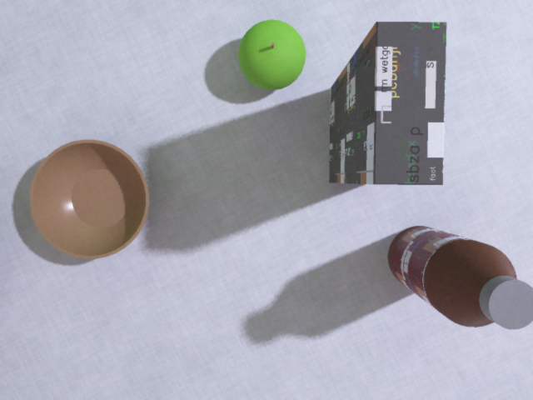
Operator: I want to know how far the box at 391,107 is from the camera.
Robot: 10.7 inches.
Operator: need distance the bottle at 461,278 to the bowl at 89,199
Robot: 13.2 inches.
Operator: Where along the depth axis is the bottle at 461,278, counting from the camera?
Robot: 12.8 inches.
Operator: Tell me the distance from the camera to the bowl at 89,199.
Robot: 18.5 inches.
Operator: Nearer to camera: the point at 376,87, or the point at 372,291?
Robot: The point at 376,87.
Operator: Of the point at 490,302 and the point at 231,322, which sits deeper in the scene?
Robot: The point at 231,322.
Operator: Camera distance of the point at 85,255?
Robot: 17.4 inches.
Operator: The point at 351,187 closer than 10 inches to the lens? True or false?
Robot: False.
